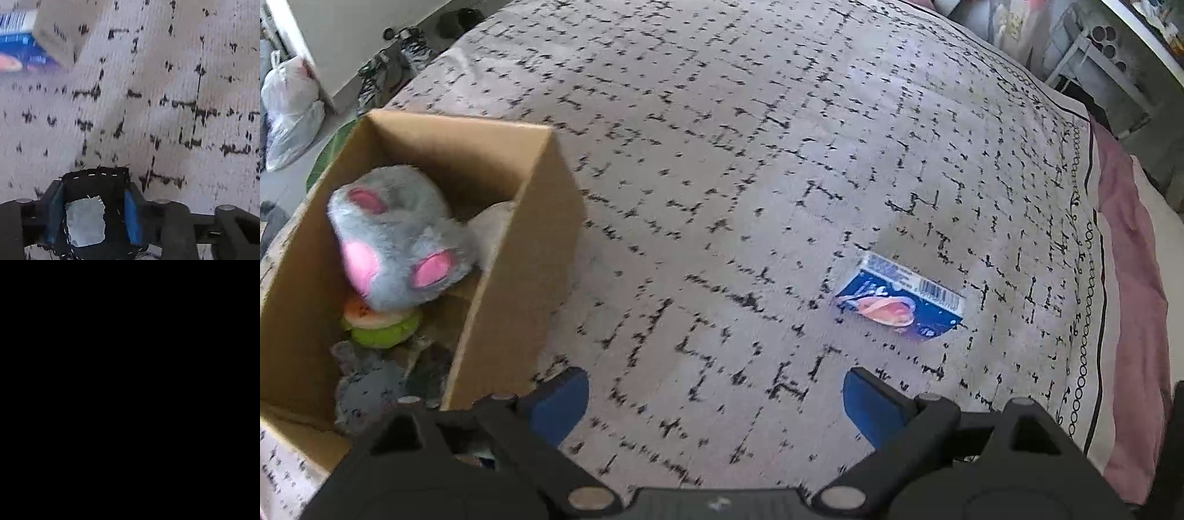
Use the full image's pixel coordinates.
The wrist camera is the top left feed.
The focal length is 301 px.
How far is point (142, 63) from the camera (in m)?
0.174
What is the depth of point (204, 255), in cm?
12.5
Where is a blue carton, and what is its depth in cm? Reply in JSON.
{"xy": [1, 47], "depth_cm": 15.6}
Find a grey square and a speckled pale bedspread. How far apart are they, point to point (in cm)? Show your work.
Grey square: pixel (91, 214), depth ≈ 12.5 cm
Speckled pale bedspread: pixel (206, 11), depth ≈ 17.3 cm
Difference across the image ≈ 13.0 cm
Depth difference = 17.3 - 12.5 = 4.8 cm
Total distance = √(difference across the image² + depth difference²) = √(13.0² + 4.8²) = 13.9 cm
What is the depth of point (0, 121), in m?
0.193
